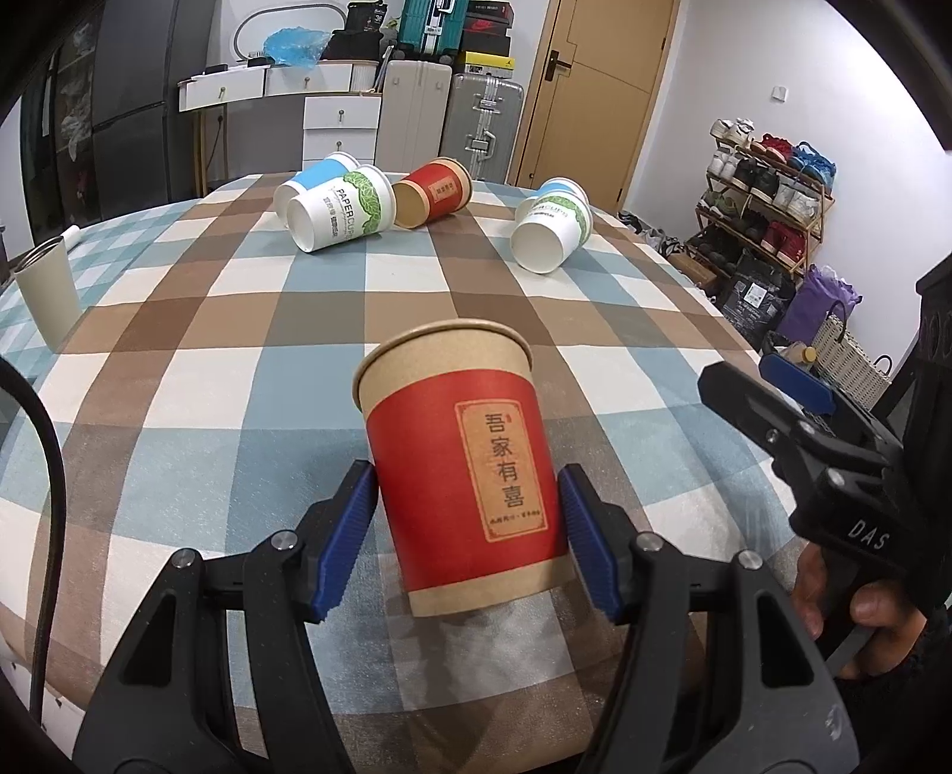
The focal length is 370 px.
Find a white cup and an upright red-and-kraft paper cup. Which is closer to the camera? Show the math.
White cup: pixel (338, 208), depth ≈ 27.6 cm
Upright red-and-kraft paper cup: pixel (462, 470), depth ≈ 9.7 cm
Compare the depths: 9.7 < 27.6
Answer: upright red-and-kraft paper cup
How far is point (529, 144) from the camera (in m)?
2.064
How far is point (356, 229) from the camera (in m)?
0.302
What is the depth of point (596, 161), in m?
2.235
